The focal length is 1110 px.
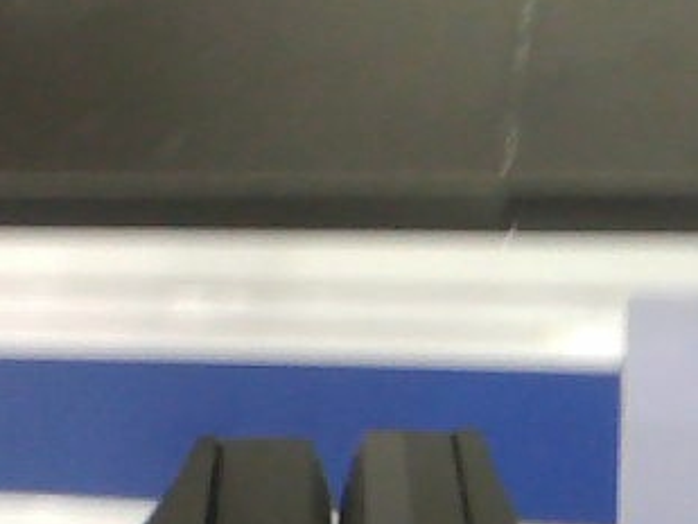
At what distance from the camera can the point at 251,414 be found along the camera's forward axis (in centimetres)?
50.9

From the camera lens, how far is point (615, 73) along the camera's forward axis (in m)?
0.43

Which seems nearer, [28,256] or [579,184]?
[579,184]

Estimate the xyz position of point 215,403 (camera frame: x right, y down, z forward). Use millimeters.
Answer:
(-61, 64, 508)

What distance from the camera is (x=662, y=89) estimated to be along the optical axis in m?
0.42

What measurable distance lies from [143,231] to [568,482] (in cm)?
22.0

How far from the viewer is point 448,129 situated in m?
0.41

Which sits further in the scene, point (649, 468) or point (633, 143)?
point (649, 468)

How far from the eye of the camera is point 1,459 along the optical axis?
1.847ft

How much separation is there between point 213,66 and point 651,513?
0.70 metres

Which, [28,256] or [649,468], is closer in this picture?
[28,256]

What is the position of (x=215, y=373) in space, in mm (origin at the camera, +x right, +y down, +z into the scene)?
(-59, 50, 494)

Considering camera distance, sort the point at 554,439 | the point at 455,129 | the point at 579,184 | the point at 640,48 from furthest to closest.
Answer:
the point at 554,439
the point at 640,48
the point at 455,129
the point at 579,184

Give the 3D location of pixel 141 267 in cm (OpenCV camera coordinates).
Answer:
(-8.4, 0.2, 44.8)

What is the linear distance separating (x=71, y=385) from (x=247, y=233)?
14.6 centimetres

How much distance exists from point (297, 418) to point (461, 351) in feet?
0.29

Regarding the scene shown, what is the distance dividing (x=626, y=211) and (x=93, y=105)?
0.22 m

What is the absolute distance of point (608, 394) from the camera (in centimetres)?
46.4

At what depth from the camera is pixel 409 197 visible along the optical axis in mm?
398

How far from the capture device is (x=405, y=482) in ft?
0.36

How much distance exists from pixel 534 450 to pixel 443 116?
0.16 meters

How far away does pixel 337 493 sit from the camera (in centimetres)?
50.5

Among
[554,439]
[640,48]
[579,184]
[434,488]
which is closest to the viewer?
[434,488]
